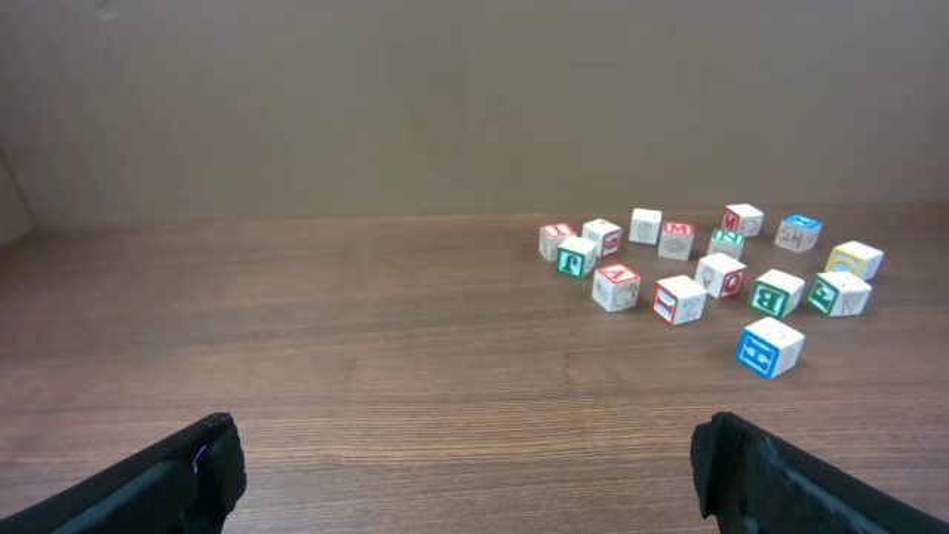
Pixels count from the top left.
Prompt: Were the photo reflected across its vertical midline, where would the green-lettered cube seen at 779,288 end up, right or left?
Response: Left.

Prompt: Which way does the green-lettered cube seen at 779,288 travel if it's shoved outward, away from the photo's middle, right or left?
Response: Right.

